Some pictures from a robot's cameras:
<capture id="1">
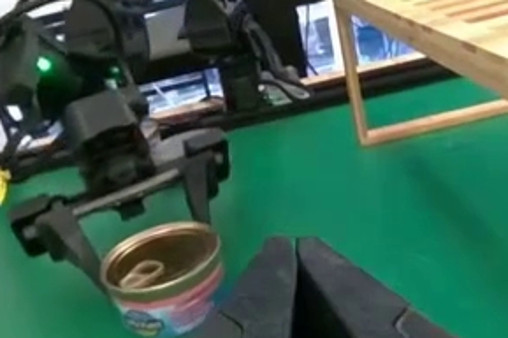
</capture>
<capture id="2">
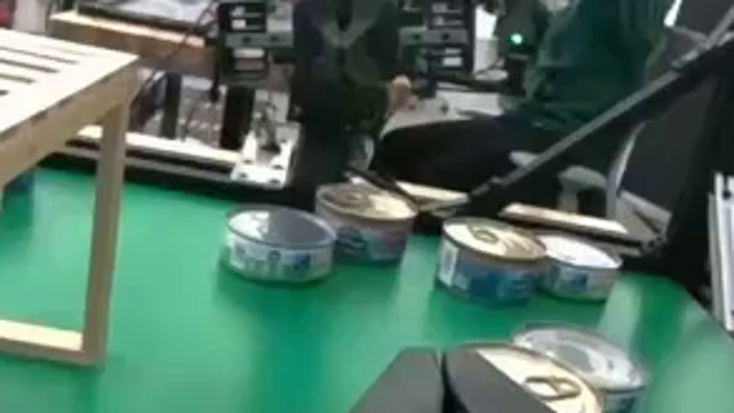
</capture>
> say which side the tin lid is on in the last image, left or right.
right
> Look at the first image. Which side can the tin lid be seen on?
left
